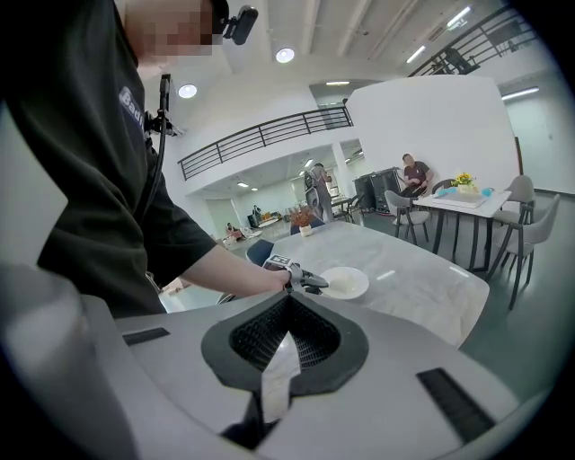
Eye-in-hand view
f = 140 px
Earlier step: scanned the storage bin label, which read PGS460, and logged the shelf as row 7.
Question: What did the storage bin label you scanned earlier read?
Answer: PGS460

Question: How far is the spot at (346, 193) located from the spot at (284, 152), in feet? Format: JSON
Answer: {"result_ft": 7.9}

Question: How far is the spot at (201, 163) to the spot at (349, 199), in feet? Format: JSON
Answer: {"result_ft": 15.4}

Question: How distant is the plate at (345, 284) from the spot at (282, 162), in feet? Format: JSON
Answer: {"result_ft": 16.0}

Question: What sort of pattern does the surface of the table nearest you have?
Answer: A faint marble-like pattern

Question: From the camera's viewpoint, is the plate at (345, 284) closer in than the spot at (349, 199)? Format: JSON
Answer: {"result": true}

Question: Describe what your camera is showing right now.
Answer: A person in a dark shirt reaches over a pale table with a white plate on it, in a bright, high-ceilinged room where another person sits in the background.

